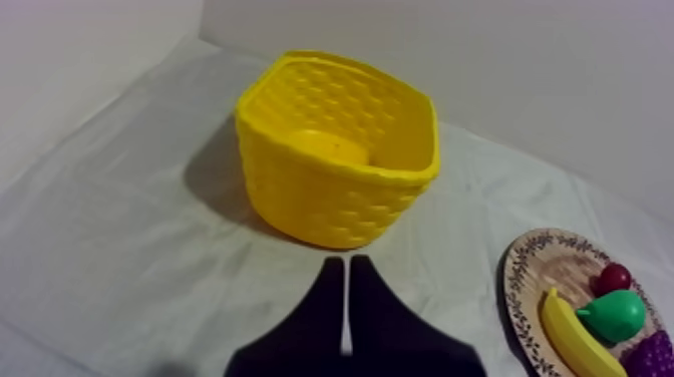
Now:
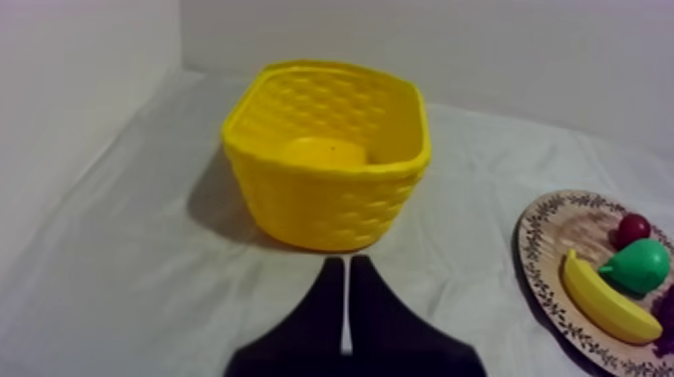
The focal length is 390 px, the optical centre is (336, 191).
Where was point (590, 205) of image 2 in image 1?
[576, 247]
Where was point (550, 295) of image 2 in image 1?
[527, 327]
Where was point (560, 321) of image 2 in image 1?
[533, 354]
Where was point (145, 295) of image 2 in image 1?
[128, 257]
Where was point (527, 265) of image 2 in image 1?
[509, 294]
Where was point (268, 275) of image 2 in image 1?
[255, 259]
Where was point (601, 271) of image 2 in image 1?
[578, 313]
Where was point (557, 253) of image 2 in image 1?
[538, 288]
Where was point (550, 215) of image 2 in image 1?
[537, 250]
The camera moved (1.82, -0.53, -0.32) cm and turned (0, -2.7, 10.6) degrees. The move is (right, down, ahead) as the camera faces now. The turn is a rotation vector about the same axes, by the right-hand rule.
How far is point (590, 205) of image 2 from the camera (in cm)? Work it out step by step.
Match in image 1: (576, 247)
Lens distortion: too large to triangulate
Estimated depth ≈ 48.5 cm
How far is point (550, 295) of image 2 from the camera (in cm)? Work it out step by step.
Match in image 1: (527, 327)
Lens distortion: too large to triangulate
Estimated depth ≈ 35.1 cm
